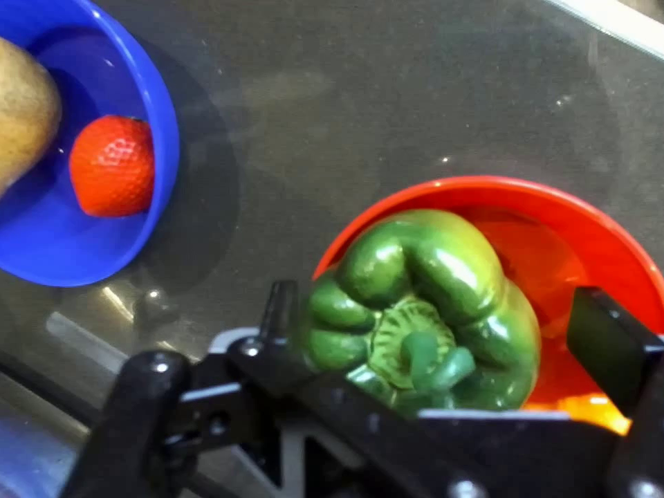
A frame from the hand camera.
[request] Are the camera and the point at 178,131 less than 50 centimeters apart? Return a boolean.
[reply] True
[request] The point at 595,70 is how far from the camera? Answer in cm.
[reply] About 19 centimeters.
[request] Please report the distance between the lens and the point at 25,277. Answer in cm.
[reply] About 25 centimeters.
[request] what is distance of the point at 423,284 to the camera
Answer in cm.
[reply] About 16 centimeters.
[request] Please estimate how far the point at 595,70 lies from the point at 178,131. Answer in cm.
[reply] About 18 centimeters.
